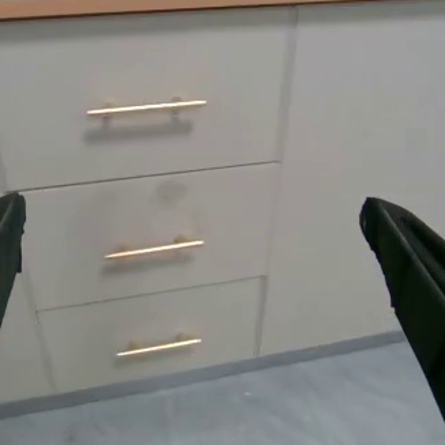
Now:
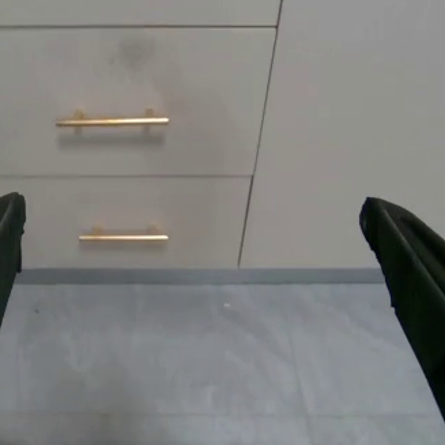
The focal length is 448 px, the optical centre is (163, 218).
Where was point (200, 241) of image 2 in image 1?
[221, 339]
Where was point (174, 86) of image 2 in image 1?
[201, 214]
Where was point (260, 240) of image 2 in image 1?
[271, 329]
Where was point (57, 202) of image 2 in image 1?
[97, 324]
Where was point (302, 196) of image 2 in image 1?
[303, 286]
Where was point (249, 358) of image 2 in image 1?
[285, 440]
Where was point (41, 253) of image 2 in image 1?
[78, 377]
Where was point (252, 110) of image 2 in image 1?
[261, 225]
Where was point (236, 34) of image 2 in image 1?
[248, 171]
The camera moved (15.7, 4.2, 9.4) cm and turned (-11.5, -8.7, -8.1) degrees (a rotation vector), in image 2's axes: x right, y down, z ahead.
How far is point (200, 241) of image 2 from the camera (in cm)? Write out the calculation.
Match in image 1: (221, 339)
Lens distortion: small
Without the rotation = (221, 339) rotated by (11.5, 8.7, 8.1) degrees = (277, 260)
Shift in x = 277 − 200 = 77 px
Pixels from centre = 277 − 163 = 114 px
Depth = (focal length × move right − pixels from centre × move ahead) ÷ shift = (448 × 15.7 − 114 × 9.4) ÷ 77 = (7033.6 − 1071.6) ÷ 77 = 5962 ÷ 77 = 77.4 cm
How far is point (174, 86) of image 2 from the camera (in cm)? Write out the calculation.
Match in image 1: (201, 214)
Lens distortion: small
Without the rotation = (201, 214) rotated by (11.5, 8.7, 8.1) degrees = (279, 132)
Shift in x = 279 − 174 = 105 px
Pixels from centre = 279 − 163 = 116 px
Depth = (focal length × move right − pixels from centre × move ahead) ÷ shift = (448 × 15.7 − 116 × 9.4) ÷ 105 = (7033.6 − 1090.4) ÷ 105 = 5943.2 ÷ 105 = 56.6 cm
